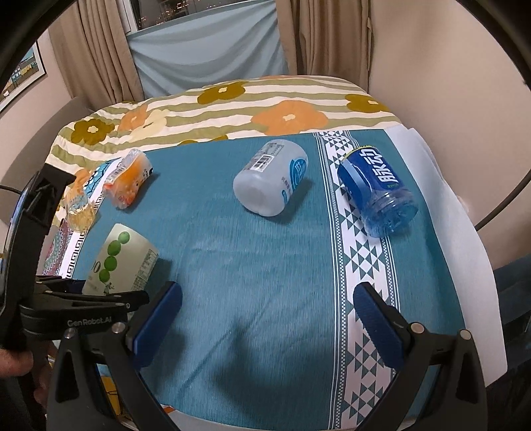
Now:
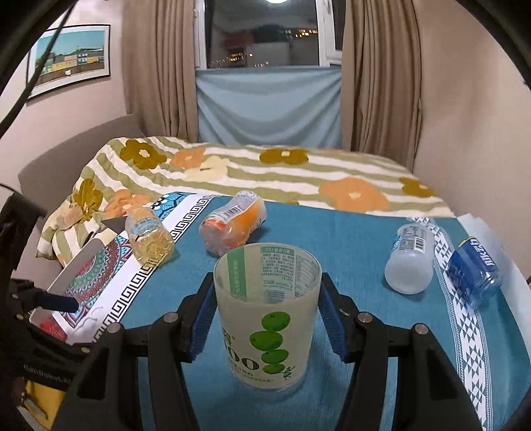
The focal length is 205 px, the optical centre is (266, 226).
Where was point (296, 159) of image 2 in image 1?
[232, 93]
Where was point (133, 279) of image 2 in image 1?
[76, 245]
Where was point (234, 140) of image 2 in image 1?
[179, 88]
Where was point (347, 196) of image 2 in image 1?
[281, 119]
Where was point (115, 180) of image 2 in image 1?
[72, 164]
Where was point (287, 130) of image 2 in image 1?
[229, 66]
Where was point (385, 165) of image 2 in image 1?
[331, 83]
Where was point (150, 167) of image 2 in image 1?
[100, 140]
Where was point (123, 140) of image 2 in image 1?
[72, 125]
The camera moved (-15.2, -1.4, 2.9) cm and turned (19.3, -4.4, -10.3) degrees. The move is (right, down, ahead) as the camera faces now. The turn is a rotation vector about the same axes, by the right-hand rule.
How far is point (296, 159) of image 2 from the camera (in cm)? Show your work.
In image 1: (232, 93)
Lens distortion: too large to triangulate
Depth ≈ 99.3 cm
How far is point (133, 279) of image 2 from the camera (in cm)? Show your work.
In image 1: (76, 245)
Lens distortion: too large to triangulate
Depth ≈ 23.0 cm
